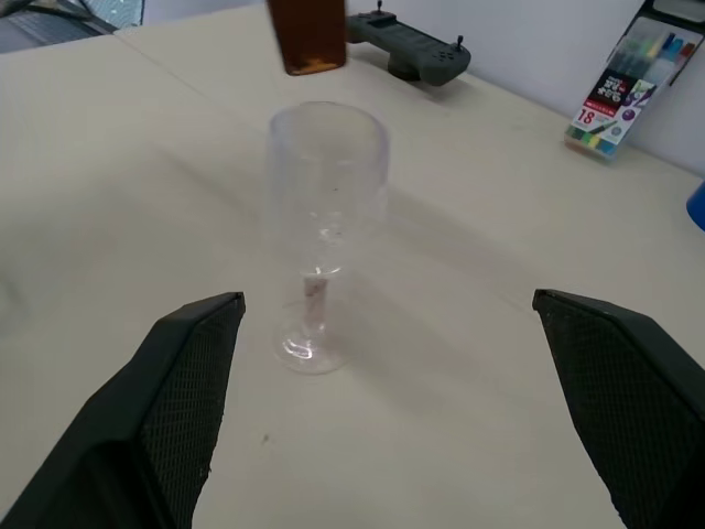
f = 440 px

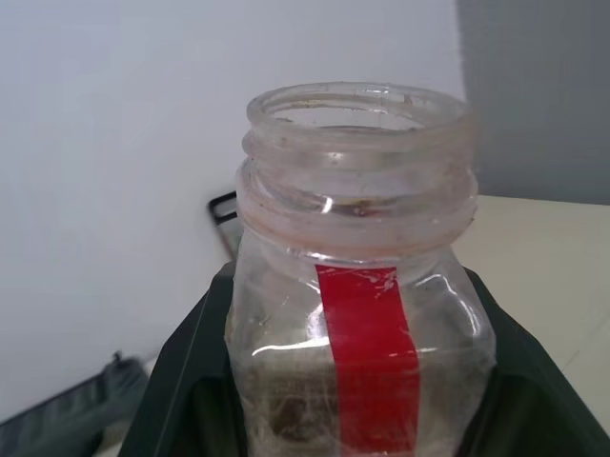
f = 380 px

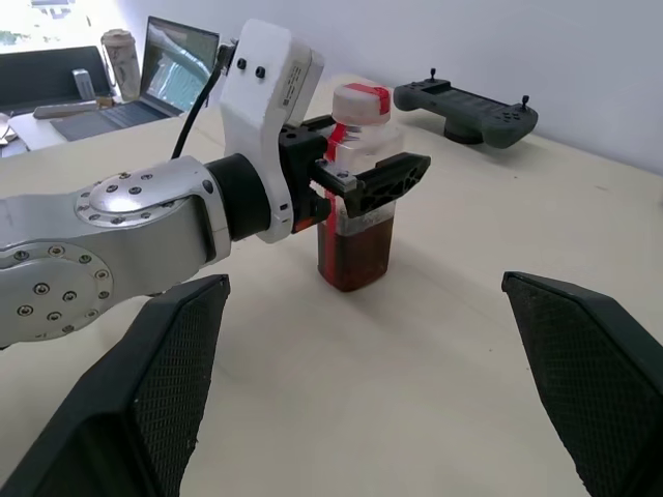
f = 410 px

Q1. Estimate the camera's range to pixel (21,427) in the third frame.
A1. Roughly 9.9 inches

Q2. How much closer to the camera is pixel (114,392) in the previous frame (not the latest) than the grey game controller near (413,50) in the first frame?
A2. 8.9 inches

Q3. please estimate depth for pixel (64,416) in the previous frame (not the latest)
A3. Roughly 14.7 inches

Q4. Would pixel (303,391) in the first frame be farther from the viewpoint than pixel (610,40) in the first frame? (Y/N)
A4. N

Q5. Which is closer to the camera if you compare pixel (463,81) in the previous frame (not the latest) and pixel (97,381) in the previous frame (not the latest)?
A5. Pixel (97,381) in the previous frame (not the latest)

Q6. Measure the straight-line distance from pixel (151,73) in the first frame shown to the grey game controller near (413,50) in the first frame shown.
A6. Roughly 14.3 inches

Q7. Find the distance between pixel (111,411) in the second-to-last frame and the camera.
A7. Roughly 14.2 inches

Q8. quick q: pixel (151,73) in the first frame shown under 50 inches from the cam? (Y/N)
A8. Y

